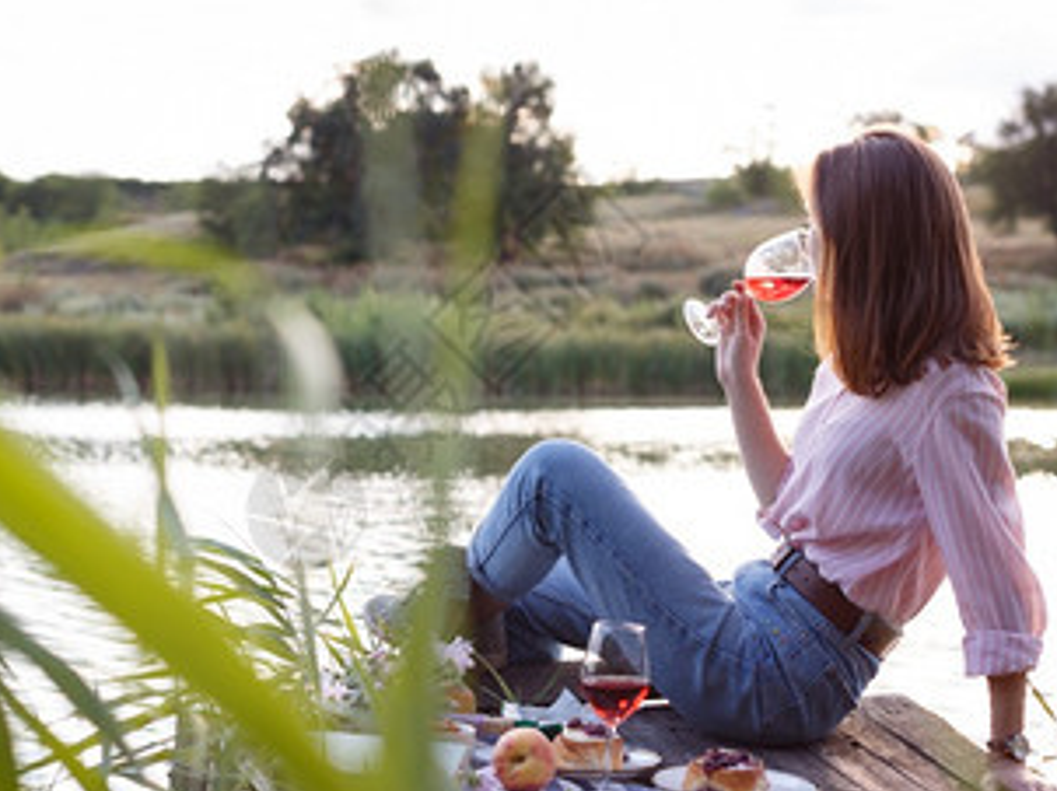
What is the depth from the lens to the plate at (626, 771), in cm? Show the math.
Opposite edges: (557, 771), (662, 760)
True span across the view ≈ 15.2 cm
Span in the image = sqrt((662 - 557)^2 + (771 - 760)^2) = 106 px
Focal length ≈ 1980 px
Depth = focal length * true span / span in the image = 1980 * 15.2 / 106 = 283.9 cm
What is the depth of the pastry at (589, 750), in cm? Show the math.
Opposite edges: (555, 746), (624, 746)
True span across the view ≈ 9.8 cm
Span in the image = 624 - 555 = 69 px
Depth = focal length * true span / span in the image = 1980 * 9.8 / 69 = 281.2 cm
